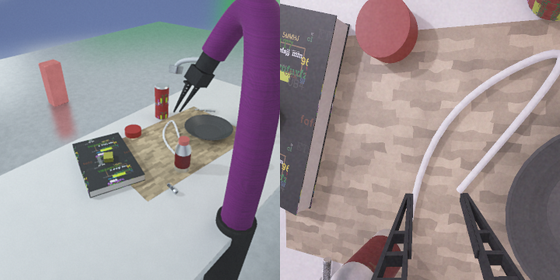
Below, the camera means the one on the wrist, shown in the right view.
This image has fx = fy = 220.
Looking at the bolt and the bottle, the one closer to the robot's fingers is the bottle.
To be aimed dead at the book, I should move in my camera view up.
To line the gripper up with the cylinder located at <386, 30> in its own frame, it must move 87 millimetres up.
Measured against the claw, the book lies left.
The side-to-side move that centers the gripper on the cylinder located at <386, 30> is 39 millimetres left.
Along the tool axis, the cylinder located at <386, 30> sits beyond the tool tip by 145 millimetres.
